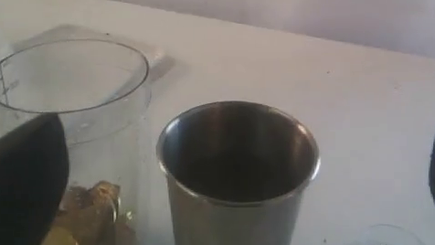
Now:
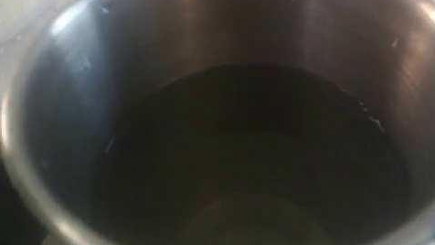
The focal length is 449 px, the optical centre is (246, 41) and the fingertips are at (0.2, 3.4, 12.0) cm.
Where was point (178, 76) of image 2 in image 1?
[209, 154]
